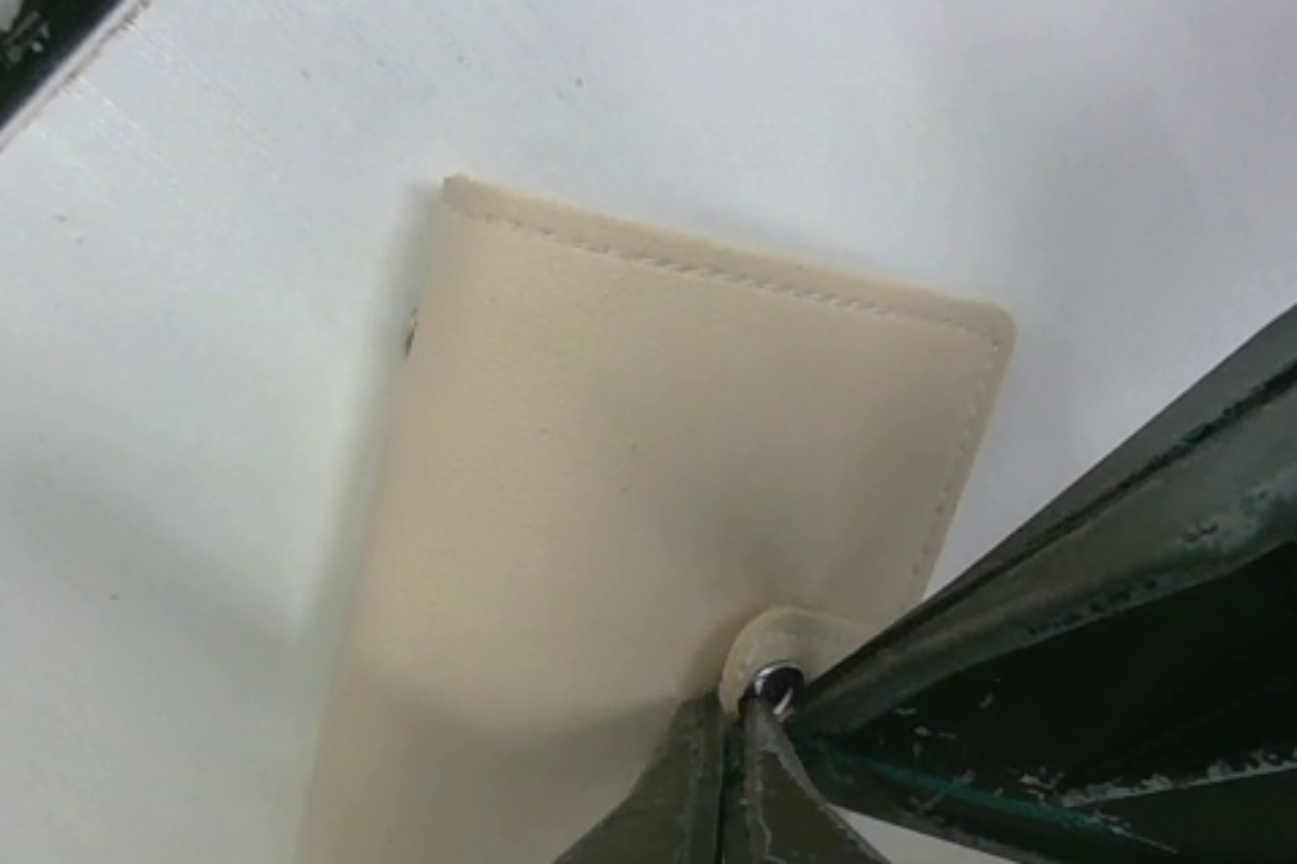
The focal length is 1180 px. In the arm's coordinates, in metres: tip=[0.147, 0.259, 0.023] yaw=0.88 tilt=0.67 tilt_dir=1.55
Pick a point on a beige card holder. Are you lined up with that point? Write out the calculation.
Beige card holder: pixel (688, 418)
Going straight down, the gripper lands at: (680, 679)
Error right in the picture ≈ 0.003 m
Error up in the picture ≈ 0.035 m
Picture right, in the arm's axes = (cos(yaw), sin(yaw)) = (cos(0.88), sin(0.88)) = (0.637, 0.771)
Picture up, in the arm's axes = (-sin(yaw), cos(yaw)) = (-0.771, 0.637)
Move = error right × picture right + error up × picture up = 0.003 × (0.637, 0.771) + 0.035 × (-0.771, 0.637) = (-0.025, 0.025) m
New position = tip + move = (0.147, 0.259) + (-0.025, 0.025) = (0.122, 0.284) m
Distance to move = √((-0.025)² + 0.025²) = 0.035 m
Lined up (within 0.02 m)? 0.035 ≥ 0.02, so no
